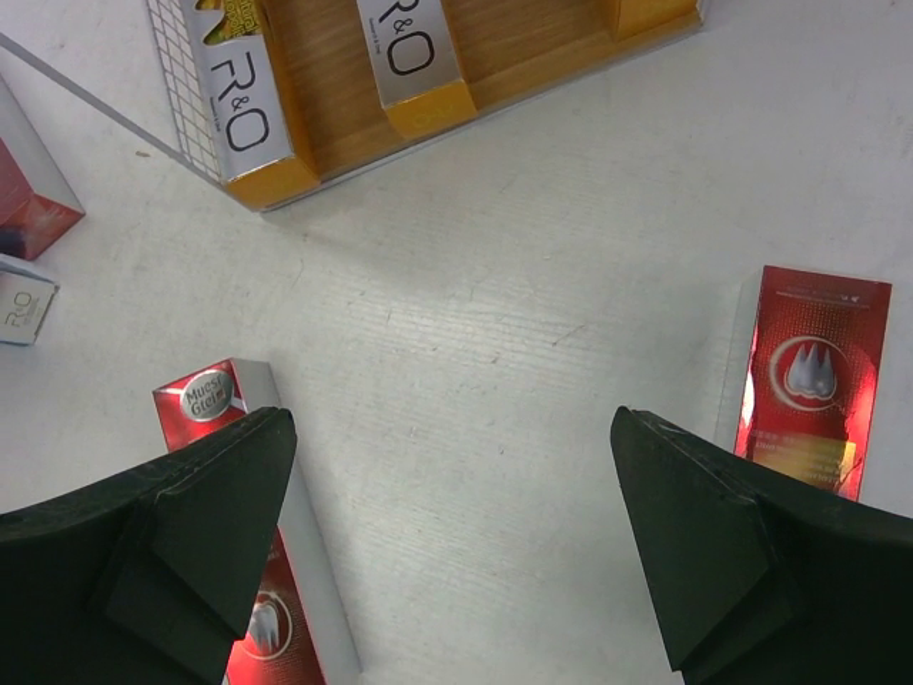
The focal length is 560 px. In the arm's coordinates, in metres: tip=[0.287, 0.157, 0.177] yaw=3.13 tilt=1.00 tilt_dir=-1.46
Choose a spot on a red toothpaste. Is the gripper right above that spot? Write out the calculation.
Red toothpaste: pixel (819, 324)
Going straight down, the gripper lands at: (506, 410)
Gap right in the image ≈ 0.152 m
Gap up in the image ≈ 0.040 m
Image right, in the arm's axes = (cos(yaw), sin(yaw)) = (cos(3.13), sin(3.13)) = (-1.000, 0.012)
Image up, in the arm's axes = (-sin(yaw), cos(yaw)) = (-0.012, -1.000)
Move = gap right × image right + gap up × image up = 0.152 × (-1.000, 0.012) + 0.040 × (-0.012, -1.000) = (-0.152, -0.038) m
Goal = tip + move = (0.287, 0.157) + (-0.152, -0.038) = (0.135, 0.119) m
Length of the move = √((-0.152)² + (-0.038)²) = 0.157 m
Lined up (within 0.02 m)? 0.157 ≥ 0.02, so no
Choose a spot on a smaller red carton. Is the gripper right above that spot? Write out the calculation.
Smaller red carton: pixel (39, 207)
Going straight down, the gripper lands at: (506, 410)
Gap right in the image ≈ -0.310 m
Gap up in the image ≈ 0.133 m
Image right, in the arm's axes = (cos(yaw), sin(yaw)) = (cos(3.13), sin(3.13)) = (-1.000, 0.012)
Image up, in the arm's axes = (-sin(yaw), cos(yaw)) = (-0.012, -1.000)
Move = gap right × image right + gap up × image up = -0.310 × (-1.000, 0.012) + 0.133 × (-0.012, -1.000) = (0.308, -0.137) m
Goal = tip + move = (0.287, 0.157) + (0.308, -0.137) = (0.595, 0.020) m
Length of the move = √(0.308² + (-0.137)²) = 0.337 m
Lined up (within 0.02 m)? 0.337 ≥ 0.02, so no
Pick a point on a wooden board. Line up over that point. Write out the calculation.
Wooden board: pixel (521, 46)
Going straight down, the gripper lands at: (506, 410)
Gap right in the image ≈ 0.012 m
Gap up in the image ≈ 0.217 m
Image right, in the arm's axes = (cos(yaw), sin(yaw)) = (cos(3.13), sin(3.13)) = (-1.000, 0.012)
Image up, in the arm's axes = (-sin(yaw), cos(yaw)) = (-0.012, -1.000)
Move = gap right × image right + gap up × image up = 0.012 × (-1.000, 0.012) + 0.217 × (-0.012, -1.000) = (-0.015, -0.217) m
Goal = tip + move = (0.287, 0.157) + (-0.015, -0.217) = (0.272, -0.060) m
Length of the move = √((-0.015)² + (-0.217)²) = 0.218 m
Already lined up (within 0.02 m)? 0.218 ≥ 0.02, so no
